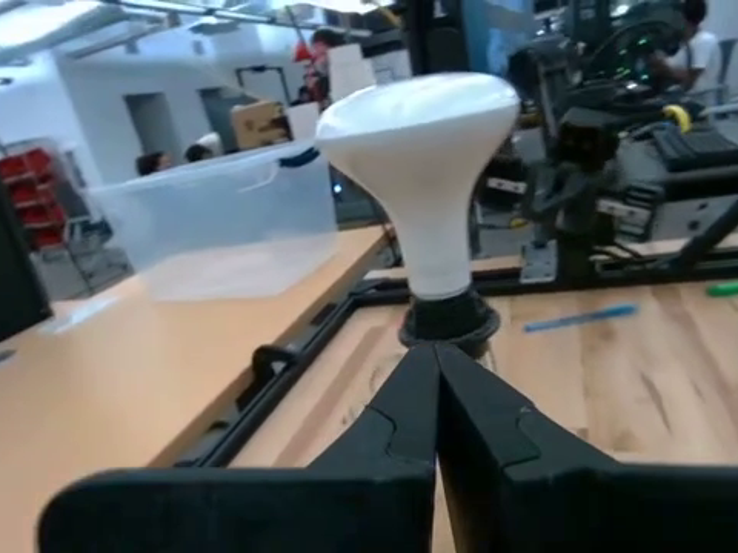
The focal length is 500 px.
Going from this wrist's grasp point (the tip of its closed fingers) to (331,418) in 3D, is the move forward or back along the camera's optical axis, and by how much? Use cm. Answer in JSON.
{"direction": "forward", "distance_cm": 43.7}

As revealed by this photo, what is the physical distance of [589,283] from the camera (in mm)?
680

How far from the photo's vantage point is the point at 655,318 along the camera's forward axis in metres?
0.570

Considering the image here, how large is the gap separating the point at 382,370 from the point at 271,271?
0.354 metres

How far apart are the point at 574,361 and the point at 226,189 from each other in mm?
602

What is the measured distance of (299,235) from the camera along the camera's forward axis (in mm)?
912

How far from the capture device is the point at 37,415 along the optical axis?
65.8cm

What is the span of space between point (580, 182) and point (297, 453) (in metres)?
0.415

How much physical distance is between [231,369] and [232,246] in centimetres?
30.2

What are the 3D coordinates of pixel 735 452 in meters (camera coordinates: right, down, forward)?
(0.282, 0.136, 0.363)

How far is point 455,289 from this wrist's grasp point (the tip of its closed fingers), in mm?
179

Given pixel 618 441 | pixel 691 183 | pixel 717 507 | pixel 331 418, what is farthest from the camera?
pixel 691 183

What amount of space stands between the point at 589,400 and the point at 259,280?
0.604m

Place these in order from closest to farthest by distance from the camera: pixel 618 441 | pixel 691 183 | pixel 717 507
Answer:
pixel 717 507, pixel 618 441, pixel 691 183

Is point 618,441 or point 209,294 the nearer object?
point 618,441

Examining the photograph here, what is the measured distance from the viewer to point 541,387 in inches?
19.87

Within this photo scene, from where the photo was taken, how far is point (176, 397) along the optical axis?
24.08 inches

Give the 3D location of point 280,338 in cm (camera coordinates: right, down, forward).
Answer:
(-12.4, 8.8, 70.9)

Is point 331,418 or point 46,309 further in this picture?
point 46,309

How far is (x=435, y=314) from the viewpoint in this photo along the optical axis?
28.8 cm

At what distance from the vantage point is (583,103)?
549 mm

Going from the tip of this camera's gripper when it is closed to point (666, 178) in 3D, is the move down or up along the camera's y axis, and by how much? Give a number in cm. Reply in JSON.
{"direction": "up", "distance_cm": 21.2}

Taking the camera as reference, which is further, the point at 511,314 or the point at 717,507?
the point at 511,314

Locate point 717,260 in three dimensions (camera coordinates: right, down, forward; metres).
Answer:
(0.467, -0.022, 0.638)

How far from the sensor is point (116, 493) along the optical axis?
35 mm

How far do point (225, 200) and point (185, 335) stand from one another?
23.2 cm

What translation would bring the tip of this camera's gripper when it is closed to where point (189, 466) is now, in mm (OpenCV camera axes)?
(-204, 180, 421)
